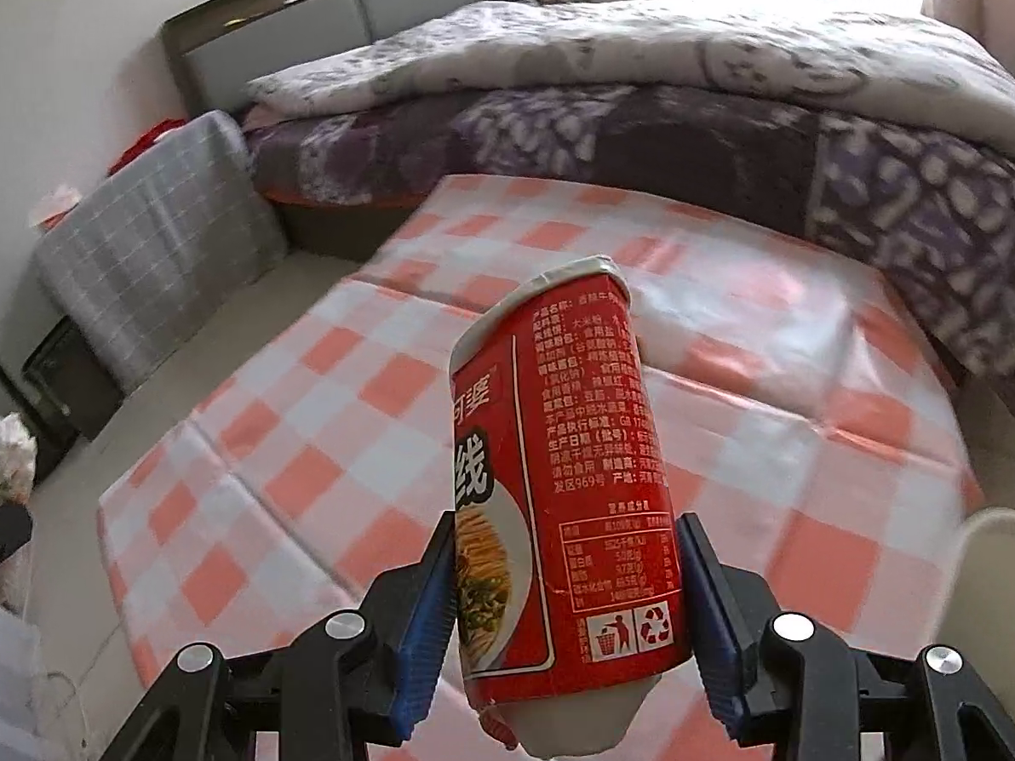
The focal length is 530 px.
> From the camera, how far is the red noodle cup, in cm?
roughly 9.4 centimeters
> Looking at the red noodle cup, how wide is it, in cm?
roughly 4.3 centimeters
